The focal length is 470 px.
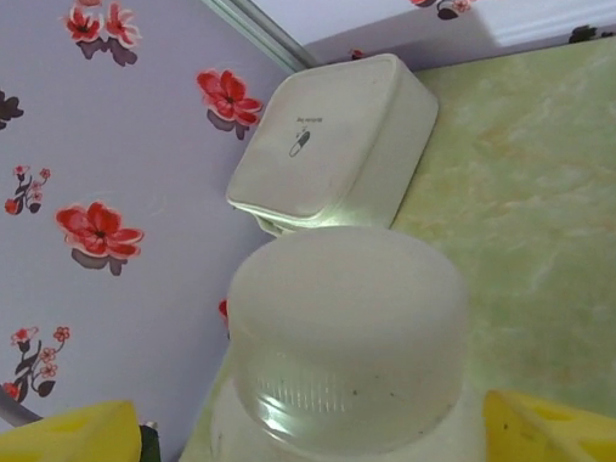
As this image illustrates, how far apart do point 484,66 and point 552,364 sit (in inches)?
14.13

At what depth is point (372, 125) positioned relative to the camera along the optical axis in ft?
1.734

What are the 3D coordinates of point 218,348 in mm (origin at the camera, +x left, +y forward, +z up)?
(146, 763, -190)

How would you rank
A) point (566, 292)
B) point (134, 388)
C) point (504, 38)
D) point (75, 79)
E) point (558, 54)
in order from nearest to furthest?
point (566, 292) → point (558, 54) → point (504, 38) → point (75, 79) → point (134, 388)

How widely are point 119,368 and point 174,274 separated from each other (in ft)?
0.508

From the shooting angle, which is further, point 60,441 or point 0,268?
point 0,268

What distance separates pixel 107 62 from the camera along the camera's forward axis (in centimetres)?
61.6

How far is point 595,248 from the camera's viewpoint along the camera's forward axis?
0.391 metres

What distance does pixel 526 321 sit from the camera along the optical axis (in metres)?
0.406

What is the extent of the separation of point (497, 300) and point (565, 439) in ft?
1.274

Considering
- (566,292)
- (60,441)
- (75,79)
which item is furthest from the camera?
(75,79)

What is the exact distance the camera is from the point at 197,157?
70.5 cm

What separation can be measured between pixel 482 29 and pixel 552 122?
6.06 inches

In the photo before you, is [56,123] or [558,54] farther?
[56,123]

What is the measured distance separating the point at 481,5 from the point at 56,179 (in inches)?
21.59

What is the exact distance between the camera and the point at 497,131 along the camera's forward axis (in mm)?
514

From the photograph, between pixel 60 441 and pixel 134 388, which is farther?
pixel 134 388

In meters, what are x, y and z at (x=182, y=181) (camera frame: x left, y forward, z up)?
(0.185, 0.696, 0.073)

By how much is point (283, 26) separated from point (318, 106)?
0.605 feet

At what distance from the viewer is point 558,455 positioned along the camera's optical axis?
6.7 centimetres

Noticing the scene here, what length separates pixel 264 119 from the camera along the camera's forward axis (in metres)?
0.714

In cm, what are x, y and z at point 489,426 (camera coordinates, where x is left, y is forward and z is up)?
(-3.4, 9.0, -3.7)

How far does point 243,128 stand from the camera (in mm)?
746
